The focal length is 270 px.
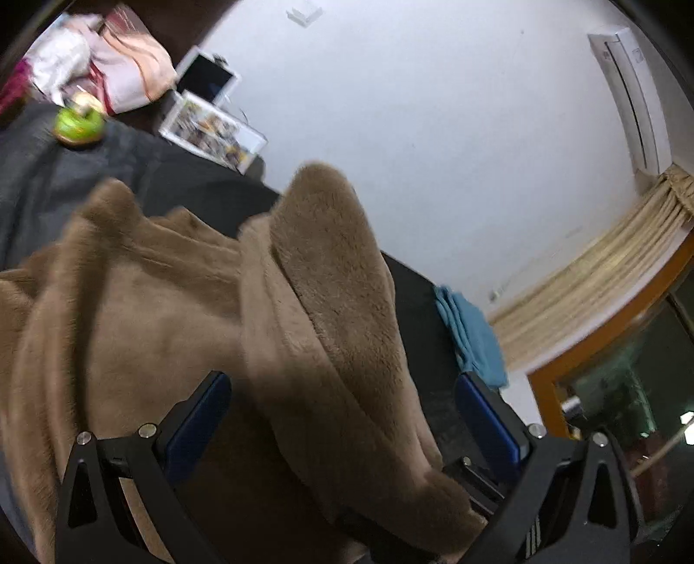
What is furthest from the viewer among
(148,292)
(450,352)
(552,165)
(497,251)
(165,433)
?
(497,251)

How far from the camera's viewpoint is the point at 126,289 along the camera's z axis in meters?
0.132

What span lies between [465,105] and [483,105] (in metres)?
0.078

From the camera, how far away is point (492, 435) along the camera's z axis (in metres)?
0.071

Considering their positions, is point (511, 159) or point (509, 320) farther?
point (509, 320)

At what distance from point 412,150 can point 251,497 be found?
3.359ft

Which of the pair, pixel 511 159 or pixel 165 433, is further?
pixel 511 159

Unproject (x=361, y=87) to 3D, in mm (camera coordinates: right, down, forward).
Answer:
(64, -701, 691)

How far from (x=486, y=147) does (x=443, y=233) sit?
427 millimetres

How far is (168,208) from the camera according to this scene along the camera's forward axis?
219 mm

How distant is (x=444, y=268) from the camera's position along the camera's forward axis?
1209 millimetres

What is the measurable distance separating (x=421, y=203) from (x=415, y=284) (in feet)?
1.709

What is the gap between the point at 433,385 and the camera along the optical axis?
0.422m

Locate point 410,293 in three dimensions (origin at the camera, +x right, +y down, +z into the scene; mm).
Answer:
(147, -9, 569)

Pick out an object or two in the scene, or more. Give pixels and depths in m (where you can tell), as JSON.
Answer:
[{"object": "blue cloth", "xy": [473, 334], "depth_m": 0.600}, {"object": "black sheet", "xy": [39, 174]}, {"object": "brown fleece garment", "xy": [143, 313], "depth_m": 0.132}, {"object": "tablet", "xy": [208, 78]}]

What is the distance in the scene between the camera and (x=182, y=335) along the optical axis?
5.58 inches

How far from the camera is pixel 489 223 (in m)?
1.032

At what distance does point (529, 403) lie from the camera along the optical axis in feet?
4.035
